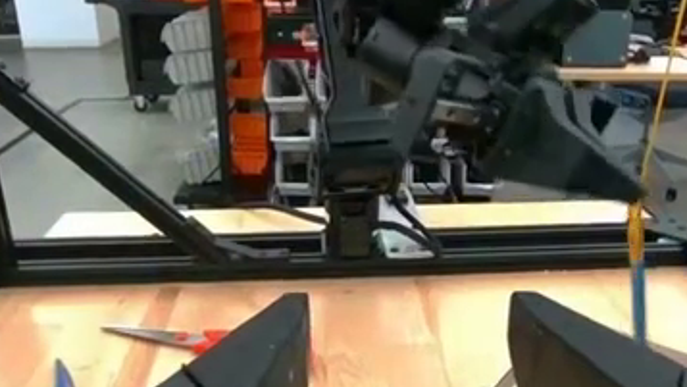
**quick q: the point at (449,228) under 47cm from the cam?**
No.

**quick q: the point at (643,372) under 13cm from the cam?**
Yes.

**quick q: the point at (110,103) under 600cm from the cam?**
Yes.

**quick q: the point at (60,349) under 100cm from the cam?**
Yes.

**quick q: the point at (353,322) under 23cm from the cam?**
No.

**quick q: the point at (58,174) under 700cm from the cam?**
Yes.

